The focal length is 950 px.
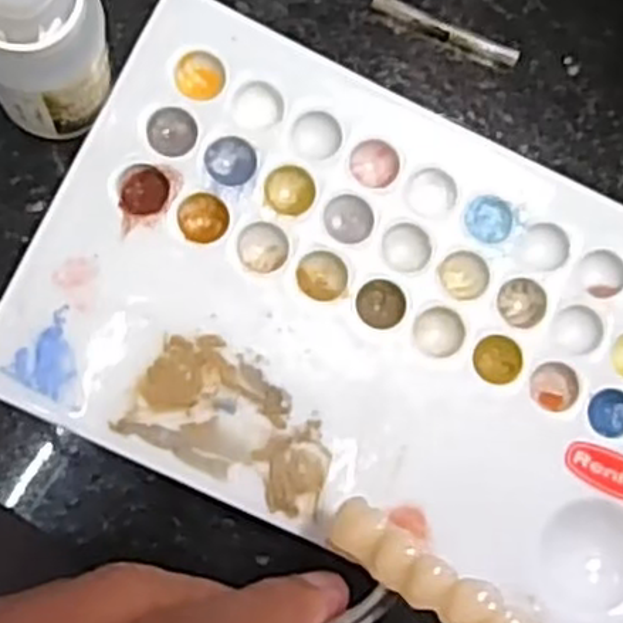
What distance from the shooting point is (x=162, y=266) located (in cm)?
19.5

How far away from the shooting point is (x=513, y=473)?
0.20m

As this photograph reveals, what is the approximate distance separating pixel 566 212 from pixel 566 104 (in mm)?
30

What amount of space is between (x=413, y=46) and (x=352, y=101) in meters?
0.03

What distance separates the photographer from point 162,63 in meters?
0.20

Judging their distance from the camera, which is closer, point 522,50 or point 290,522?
point 290,522

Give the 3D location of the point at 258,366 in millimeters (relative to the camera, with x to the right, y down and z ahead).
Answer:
(-11, 11, 196)

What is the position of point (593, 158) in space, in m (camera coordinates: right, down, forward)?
(0.065, -0.035, 0.221)

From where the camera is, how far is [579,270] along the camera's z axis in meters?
0.21

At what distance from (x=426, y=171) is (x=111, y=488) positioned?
96 mm

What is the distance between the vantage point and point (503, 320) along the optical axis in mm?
205

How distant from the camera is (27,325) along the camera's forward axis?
189 mm

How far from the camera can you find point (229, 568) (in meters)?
0.20

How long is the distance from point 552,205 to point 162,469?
100 millimetres

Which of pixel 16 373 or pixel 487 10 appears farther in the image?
pixel 487 10

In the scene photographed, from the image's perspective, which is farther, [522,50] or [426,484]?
[522,50]

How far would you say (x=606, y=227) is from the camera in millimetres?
210

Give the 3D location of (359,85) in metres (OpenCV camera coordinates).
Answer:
(0.010, -0.048, 0.204)

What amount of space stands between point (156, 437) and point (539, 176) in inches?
3.90

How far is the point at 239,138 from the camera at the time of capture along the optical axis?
0.20 metres

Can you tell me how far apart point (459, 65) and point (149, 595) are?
134 millimetres
